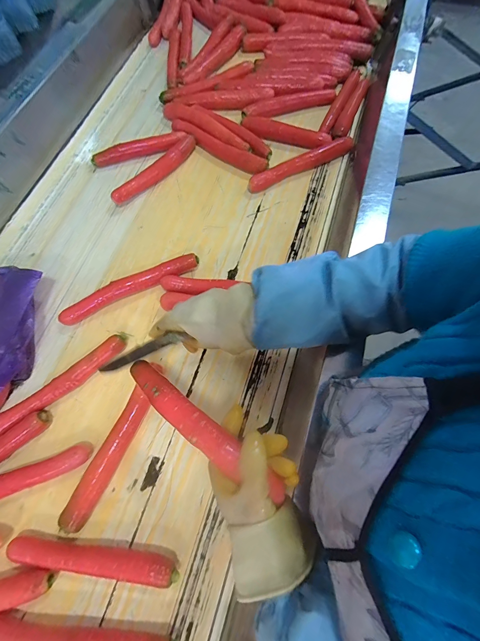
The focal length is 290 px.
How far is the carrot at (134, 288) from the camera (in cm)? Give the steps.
Edge pixels: (58, 320), (197, 256)
True size ~ 29.2 cm
Size in pixels = sqrt((197 - 58)**2 + (320 - 256)**2) = 153 px
Depth = focal length * true size / size in pixels = 290 * 29.2 / 153 = 55.3 cm
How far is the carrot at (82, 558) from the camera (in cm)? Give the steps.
Edge pixels: (8, 544), (176, 572)
True size ~ 24.1 cm
Size in pixels = sqrt((176 - 8)**2 + (572 - 544)**2) = 170 px
Depth = focal length * true size / size in pixels = 290 * 24.1 / 170 = 41.1 cm
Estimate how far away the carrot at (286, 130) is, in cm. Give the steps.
Edge pixels: (241, 122), (328, 144)
True size ~ 21.1 cm
Size in pixels = sqrt((328 - 241)**2 + (144 - 122)**2) = 90 px
Depth = focal length * true size / size in pixels = 290 * 21.1 / 90 = 68.0 cm
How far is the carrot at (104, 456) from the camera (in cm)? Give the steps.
Edge pixels: (144, 394), (65, 533)
True size ~ 25.2 cm
Size in pixels = sqrt((144 - 65)**2 + (533 - 394)**2) = 160 px
Depth = focal length * true size / size in pixels = 290 * 25.2 / 160 = 45.7 cm
